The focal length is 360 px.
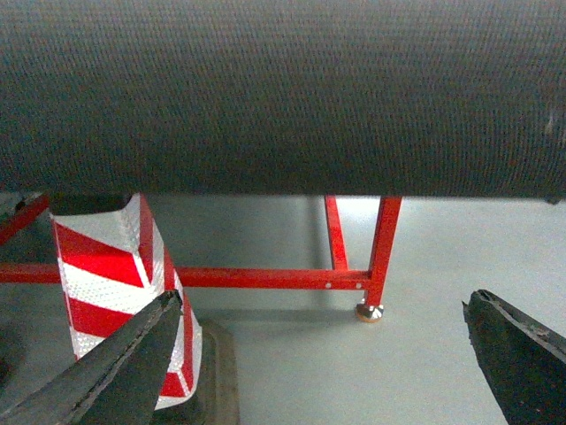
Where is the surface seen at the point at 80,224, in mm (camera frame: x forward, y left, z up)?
(505, 300, -7)

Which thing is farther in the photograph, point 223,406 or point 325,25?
point 223,406

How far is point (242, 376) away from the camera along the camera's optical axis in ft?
2.83

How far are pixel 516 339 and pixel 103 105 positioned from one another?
13.3 centimetres

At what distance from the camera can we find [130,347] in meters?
0.08

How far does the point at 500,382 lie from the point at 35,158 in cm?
15.8

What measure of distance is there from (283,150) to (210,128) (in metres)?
0.02

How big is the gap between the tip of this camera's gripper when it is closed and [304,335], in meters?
0.93

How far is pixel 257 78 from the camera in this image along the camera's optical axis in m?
0.11

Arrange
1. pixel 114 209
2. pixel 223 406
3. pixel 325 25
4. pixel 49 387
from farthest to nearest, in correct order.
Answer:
pixel 223 406, pixel 114 209, pixel 325 25, pixel 49 387

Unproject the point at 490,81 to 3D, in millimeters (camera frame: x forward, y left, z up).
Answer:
(108, -62, 43)

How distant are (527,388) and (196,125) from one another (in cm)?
11.3

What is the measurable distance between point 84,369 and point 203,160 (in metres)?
0.07

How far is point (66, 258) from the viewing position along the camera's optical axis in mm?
523

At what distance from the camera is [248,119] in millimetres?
113

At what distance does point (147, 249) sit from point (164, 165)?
0.49 metres

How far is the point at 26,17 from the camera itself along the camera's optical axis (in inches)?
4.20

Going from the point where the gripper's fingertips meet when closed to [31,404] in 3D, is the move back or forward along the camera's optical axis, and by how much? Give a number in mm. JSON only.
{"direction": "back", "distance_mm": 39}

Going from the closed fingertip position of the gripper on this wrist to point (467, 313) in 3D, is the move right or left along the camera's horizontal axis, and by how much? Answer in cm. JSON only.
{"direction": "right", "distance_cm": 4.3}

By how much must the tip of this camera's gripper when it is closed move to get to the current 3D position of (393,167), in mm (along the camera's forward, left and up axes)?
(20, -26, 41)

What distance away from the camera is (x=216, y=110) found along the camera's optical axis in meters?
0.11

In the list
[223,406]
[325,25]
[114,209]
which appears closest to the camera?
[325,25]

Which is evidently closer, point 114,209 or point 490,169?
point 490,169

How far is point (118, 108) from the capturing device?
0.11 m

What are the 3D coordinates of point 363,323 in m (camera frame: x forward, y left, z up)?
(1.024, -0.213, -0.301)

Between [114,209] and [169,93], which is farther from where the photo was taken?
[114,209]

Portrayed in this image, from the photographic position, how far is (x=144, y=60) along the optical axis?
10.7 cm
